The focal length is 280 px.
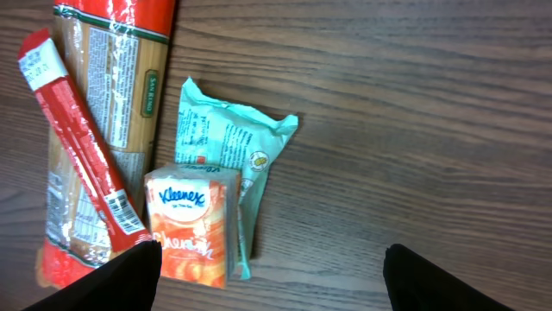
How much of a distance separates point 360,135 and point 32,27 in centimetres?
27.8

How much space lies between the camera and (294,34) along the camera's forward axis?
0.588ft

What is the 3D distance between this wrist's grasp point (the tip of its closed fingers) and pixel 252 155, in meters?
0.083

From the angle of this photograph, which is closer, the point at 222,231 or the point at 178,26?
the point at 222,231

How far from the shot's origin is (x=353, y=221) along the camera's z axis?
0.636 ft

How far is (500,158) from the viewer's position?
0.164 metres

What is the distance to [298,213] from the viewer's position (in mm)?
203

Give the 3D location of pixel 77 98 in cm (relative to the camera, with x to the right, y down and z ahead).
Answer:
(-13.2, -3.7, 18.6)

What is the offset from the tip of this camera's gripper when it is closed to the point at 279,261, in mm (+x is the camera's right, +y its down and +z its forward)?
(4, 47, 120)

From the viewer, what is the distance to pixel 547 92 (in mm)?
152

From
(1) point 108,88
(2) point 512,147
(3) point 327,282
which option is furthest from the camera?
(3) point 327,282

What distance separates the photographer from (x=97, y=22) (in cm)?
17.5

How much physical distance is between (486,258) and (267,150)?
155 millimetres

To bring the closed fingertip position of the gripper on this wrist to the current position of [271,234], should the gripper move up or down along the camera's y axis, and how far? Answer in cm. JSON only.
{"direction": "down", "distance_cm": 2.6}

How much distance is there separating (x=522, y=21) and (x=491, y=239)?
0.127 m

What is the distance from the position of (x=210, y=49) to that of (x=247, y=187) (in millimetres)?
100

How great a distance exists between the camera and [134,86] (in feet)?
0.614

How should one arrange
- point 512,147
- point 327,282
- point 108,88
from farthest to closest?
point 327,282, point 108,88, point 512,147

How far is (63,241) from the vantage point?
0.226 meters

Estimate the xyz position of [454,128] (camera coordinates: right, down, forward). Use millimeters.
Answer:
(108, -16, 167)

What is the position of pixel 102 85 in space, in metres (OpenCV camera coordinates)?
(-0.115, -0.046, 0.186)

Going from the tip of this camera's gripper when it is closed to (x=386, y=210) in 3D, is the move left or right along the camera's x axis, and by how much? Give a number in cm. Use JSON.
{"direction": "right", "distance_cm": 7.6}

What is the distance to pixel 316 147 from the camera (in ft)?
0.623

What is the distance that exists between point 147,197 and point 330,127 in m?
0.122

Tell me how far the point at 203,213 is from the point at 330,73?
0.116m

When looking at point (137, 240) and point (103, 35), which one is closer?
point (103, 35)

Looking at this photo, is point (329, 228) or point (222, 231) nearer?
point (222, 231)
